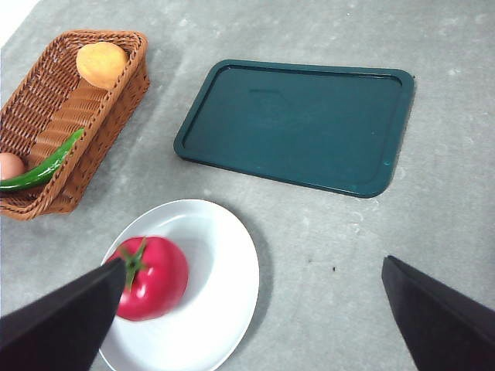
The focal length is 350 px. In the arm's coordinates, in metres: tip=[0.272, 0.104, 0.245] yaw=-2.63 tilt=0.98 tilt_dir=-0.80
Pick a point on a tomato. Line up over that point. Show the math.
Tomato: at (157, 268)
Spot straight below the gripper: (341, 350)
Error right in the image ≈ -0.143 m
Error up in the image ≈ 0.062 m
Image right, in the arm's axes = (cos(yaw), sin(yaw)) = (cos(-2.63), sin(-2.63)) = (-0.872, -0.490)
Image up, in the arm's axes = (-sin(yaw), cos(yaw)) = (0.490, -0.872)
Move = error right × image right + error up × image up = -0.143 × (-0.872, -0.490) + 0.062 × (0.490, -0.872) = (0.155, 0.016) m
New position = tip + move = (0.272, 0.104) + (0.155, 0.016) = (0.427, 0.120) m
Length of the move = √(0.155² + 0.016²) = 0.156 m
Lined up already (within 0.02 m)? 0.156 ≥ 0.02, so no
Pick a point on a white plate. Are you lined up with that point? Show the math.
White plate: at (193, 338)
Spot straight below the gripper: (341, 350)
Error right in the image ≈ -0.135 m
Error up in the image ≈ 0.014 m
Image right, in the arm's axes = (cos(yaw), sin(yaw)) = (cos(-2.63), sin(-2.63)) = (-0.872, -0.490)
Image up, in the arm's axes = (-sin(yaw), cos(yaw)) = (0.490, -0.872)
Move = error right × image right + error up × image up = -0.135 × (-0.872, -0.490) + 0.014 × (0.490, -0.872) = (0.125, 0.054) m
New position = tip + move = (0.272, 0.104) + (0.125, 0.054) = (0.397, 0.158) m
Length of the move = √(0.125² + 0.054²) = 0.136 m
Lined up (within 0.02 m)? 0.136 ≥ 0.02, so no
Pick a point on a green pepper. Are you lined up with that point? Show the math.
Green pepper: at (39, 175)
Spot straight below the gripper: (341, 350)
Error right in the image ≈ -0.347 m
Error up in the image ≈ 0.206 m
Image right, in the arm's axes = (cos(yaw), sin(yaw)) = (cos(-2.63), sin(-2.63)) = (-0.872, -0.490)
Image up, in the arm's axes = (-sin(yaw), cos(yaw)) = (0.490, -0.872)
Move = error right × image right + error up × image up = -0.347 × (-0.872, -0.490) + 0.206 × (0.490, -0.872) = (0.404, -0.010) m
New position = tip + move = (0.272, 0.104) + (0.404, -0.010) = (0.676, 0.094) m
Length of the move = √(0.404² + (-0.010)²) = 0.404 m
Lined up (within 0.02 m)? 0.404 ≥ 0.02, so no
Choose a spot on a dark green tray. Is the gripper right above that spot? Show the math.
Dark green tray: at (317, 127)
Spot straight below the gripper: (341, 350)
Error right in the image ≈ 0.005 m (measured in the arm's xy plane; from this camera angle, the point appears left of the landing spot)
Error up in the image ≈ 0.229 m
Image right, in the arm's axes = (cos(yaw), sin(yaw)) = (cos(-2.63), sin(-2.63)) = (-0.872, -0.490)
Image up, in the arm's axes = (-sin(yaw), cos(yaw)) = (0.490, -0.872)
Move = error right × image right + error up × image up = 0.005 × (-0.872, -0.490) + 0.229 × (0.490, -0.872) = (0.108, -0.202) m
New position = tip + move = (0.272, 0.104) + (0.108, -0.202) = (0.380, -0.098) m
Length of the move = √(0.108² + (-0.202)²) = 0.229 m
Lined up (within 0.02 m)? 0.229 ≥ 0.02, so no
